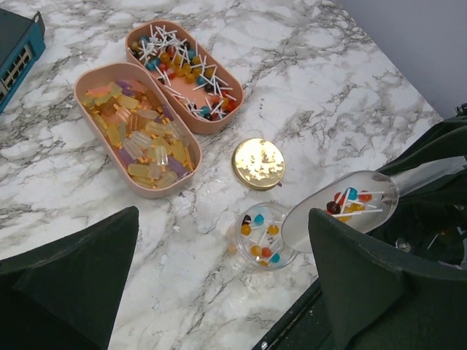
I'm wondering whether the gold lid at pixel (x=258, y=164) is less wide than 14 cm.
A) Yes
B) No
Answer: A
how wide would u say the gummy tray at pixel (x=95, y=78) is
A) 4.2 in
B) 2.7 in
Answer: A
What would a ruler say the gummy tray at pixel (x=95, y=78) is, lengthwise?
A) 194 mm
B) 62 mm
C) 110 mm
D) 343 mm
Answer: A
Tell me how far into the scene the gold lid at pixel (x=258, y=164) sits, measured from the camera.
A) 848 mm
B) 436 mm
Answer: B
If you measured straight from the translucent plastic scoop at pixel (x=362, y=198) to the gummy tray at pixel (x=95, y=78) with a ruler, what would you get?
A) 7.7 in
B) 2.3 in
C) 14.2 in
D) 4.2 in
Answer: C
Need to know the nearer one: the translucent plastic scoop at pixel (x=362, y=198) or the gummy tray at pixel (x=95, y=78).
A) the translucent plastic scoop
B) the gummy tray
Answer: A
